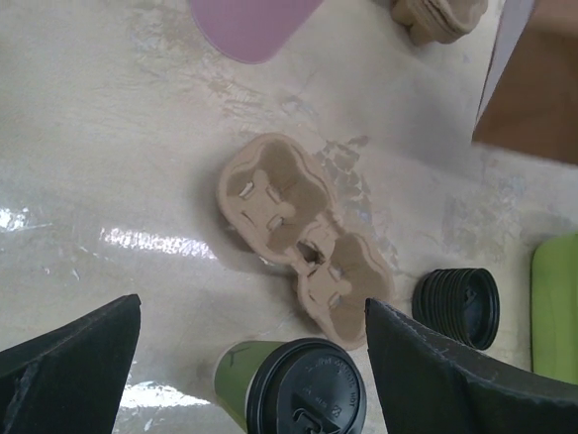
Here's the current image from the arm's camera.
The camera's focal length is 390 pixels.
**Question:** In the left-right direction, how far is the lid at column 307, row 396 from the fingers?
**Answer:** Right 1.2 inches.

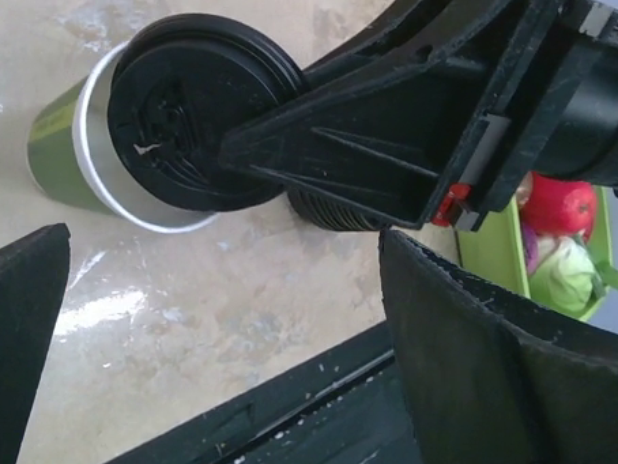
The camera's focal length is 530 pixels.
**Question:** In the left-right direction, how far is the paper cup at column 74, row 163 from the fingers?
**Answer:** Left 2.6 inches.

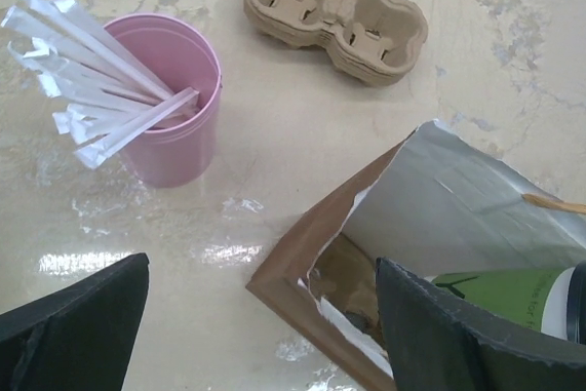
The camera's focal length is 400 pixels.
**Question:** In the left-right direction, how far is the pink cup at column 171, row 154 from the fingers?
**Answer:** Left 3.4 inches.

